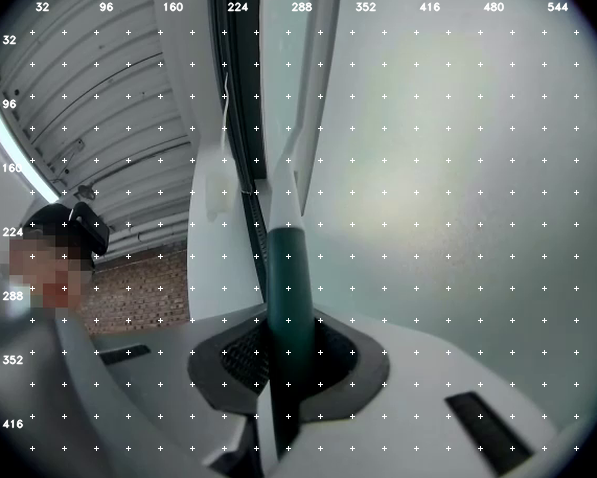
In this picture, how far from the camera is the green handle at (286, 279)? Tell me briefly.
Roughly 8.4 centimetres from the viewpoint.

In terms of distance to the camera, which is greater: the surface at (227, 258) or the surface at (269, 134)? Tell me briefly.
Farther: the surface at (227, 258)

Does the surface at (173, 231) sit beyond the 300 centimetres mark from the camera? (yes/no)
No

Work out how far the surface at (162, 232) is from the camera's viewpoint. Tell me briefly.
141.1 centimetres, roughly.

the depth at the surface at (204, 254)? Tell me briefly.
Somewhere near 50.7 centimetres.

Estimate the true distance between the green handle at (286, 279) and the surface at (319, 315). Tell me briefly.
Somewhere around 3.0 centimetres.

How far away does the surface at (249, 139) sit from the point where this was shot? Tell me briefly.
42.7 centimetres or so.

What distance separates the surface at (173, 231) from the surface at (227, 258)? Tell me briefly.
Roughly 148.7 centimetres.

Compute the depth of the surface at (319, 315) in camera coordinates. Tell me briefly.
8.8 centimetres.

